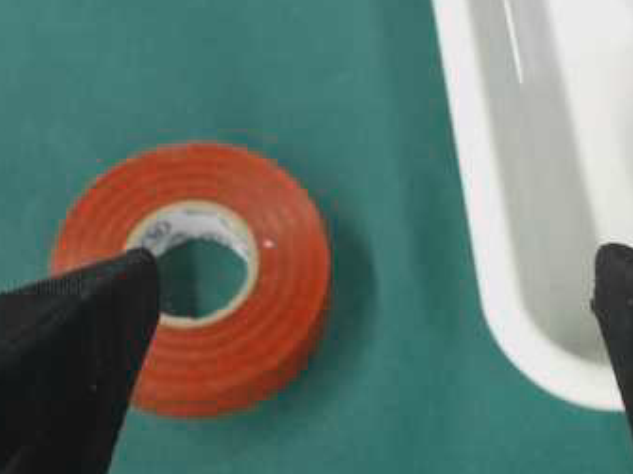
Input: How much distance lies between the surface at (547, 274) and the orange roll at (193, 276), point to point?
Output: 9.7cm
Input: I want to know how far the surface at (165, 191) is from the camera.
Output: 33.4cm
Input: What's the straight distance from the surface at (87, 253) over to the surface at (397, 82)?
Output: 10.6cm
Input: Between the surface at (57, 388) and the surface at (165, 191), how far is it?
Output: 21.1cm
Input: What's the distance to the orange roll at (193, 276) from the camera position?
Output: 34.0cm
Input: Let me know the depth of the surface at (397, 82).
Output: 36.6cm
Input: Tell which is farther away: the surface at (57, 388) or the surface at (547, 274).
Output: the surface at (547, 274)
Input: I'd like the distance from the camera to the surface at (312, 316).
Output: 31.7cm
